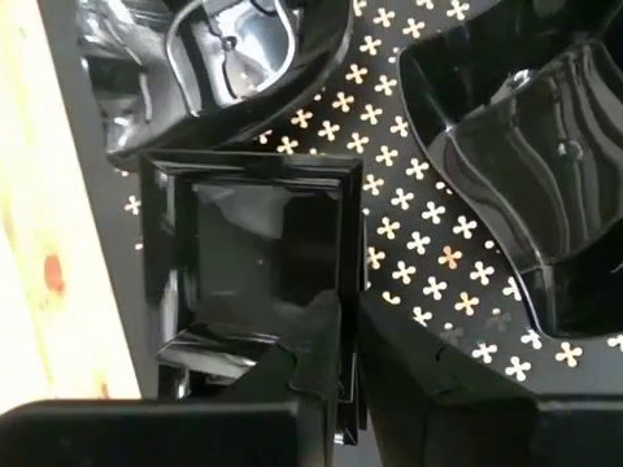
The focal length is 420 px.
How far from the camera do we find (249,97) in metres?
0.141

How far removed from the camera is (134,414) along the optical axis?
0.114 ft

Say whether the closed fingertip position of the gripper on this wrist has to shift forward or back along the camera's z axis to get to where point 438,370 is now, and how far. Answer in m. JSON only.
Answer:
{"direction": "back", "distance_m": 0.045}

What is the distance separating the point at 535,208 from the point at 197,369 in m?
0.110

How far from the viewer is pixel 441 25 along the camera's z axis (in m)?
0.145

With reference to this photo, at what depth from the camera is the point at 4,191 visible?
0.354m

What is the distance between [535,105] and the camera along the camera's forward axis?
0.132 metres

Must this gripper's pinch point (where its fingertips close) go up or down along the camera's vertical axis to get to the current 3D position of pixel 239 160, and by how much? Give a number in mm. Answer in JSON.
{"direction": "up", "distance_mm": 38}

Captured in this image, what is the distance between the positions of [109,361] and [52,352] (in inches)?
2.03

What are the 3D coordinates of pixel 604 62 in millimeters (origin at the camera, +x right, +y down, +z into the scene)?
(90, -52, 128)

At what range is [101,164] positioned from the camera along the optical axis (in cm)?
16.5

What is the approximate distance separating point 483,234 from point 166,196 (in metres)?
0.100

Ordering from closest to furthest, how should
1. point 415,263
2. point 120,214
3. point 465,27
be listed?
point 465,27
point 415,263
point 120,214

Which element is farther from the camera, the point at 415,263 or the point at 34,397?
the point at 34,397

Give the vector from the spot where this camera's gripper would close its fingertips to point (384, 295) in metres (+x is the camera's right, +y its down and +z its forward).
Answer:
(0.014, 0.002, 0.033)

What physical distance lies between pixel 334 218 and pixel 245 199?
0.026 meters

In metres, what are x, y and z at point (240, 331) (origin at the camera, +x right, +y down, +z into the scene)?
(-0.020, 0.028, 0.121)

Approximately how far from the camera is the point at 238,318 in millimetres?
121

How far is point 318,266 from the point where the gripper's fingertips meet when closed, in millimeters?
14

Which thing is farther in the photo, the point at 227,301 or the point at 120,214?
the point at 120,214

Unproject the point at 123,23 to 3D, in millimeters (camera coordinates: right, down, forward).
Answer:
(-64, -72, 143)

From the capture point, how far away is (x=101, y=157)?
166 millimetres

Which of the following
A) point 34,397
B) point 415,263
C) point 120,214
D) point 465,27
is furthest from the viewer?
point 34,397

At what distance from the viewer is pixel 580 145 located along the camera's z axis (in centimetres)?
12.8

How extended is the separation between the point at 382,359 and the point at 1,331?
381 millimetres

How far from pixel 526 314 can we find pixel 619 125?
6.4 centimetres

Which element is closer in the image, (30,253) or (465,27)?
(465,27)
